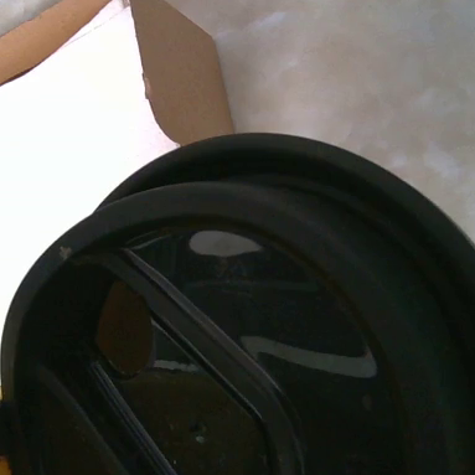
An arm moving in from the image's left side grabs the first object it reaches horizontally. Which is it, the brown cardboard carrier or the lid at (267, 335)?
the brown cardboard carrier
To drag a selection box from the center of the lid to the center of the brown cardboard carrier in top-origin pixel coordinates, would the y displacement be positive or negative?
negative
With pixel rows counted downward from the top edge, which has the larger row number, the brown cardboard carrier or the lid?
the lid
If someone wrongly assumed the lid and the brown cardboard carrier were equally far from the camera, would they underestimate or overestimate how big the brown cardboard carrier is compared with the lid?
underestimate
